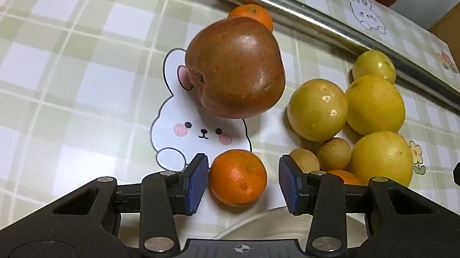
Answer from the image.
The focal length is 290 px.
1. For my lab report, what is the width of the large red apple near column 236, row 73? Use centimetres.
6.0cm
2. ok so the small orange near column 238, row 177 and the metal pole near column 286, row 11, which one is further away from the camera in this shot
the metal pole
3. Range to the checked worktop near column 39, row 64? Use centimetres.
15.9cm
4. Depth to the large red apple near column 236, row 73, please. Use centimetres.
16.5cm
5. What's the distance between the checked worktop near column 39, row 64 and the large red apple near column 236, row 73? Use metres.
0.136m
